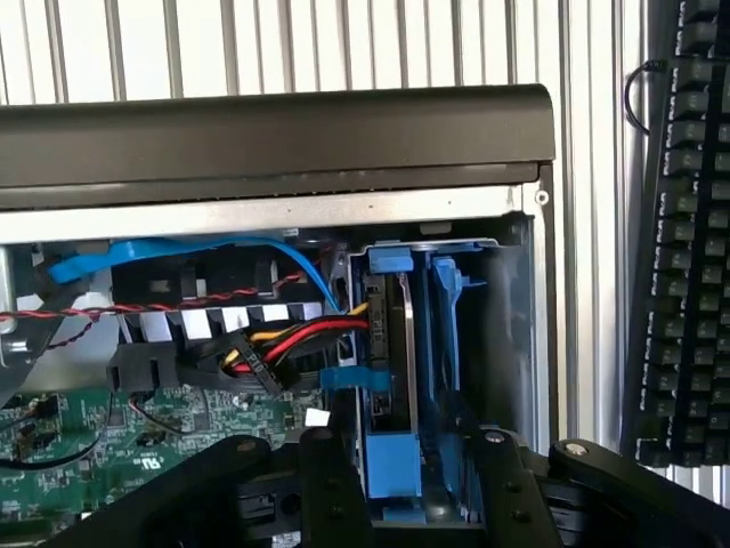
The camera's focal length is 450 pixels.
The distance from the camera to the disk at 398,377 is 18 centimetres.
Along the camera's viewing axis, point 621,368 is 36 centimetres out.
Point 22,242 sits 16 centimetres from the camera.
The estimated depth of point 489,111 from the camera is 16 centimetres.
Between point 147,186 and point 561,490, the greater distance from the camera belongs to point 147,186.
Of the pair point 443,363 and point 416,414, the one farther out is point 443,363.
